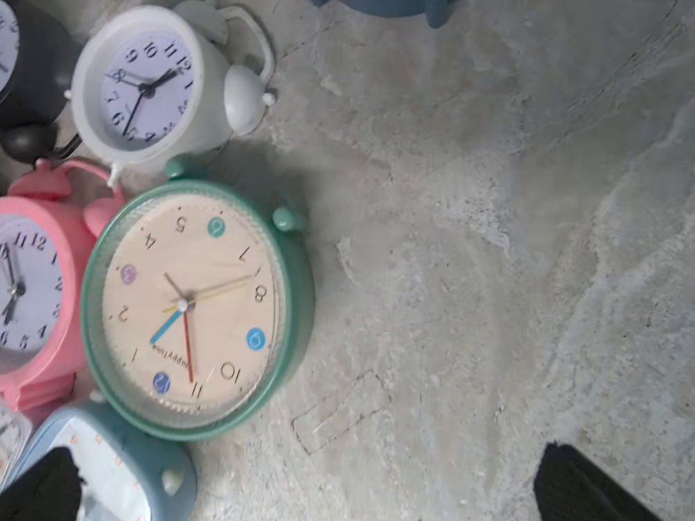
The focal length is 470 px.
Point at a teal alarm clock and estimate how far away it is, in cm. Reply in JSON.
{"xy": [198, 294], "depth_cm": 25.5}
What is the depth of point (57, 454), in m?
0.091
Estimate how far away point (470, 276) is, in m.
0.245
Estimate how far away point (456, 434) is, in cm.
23.7
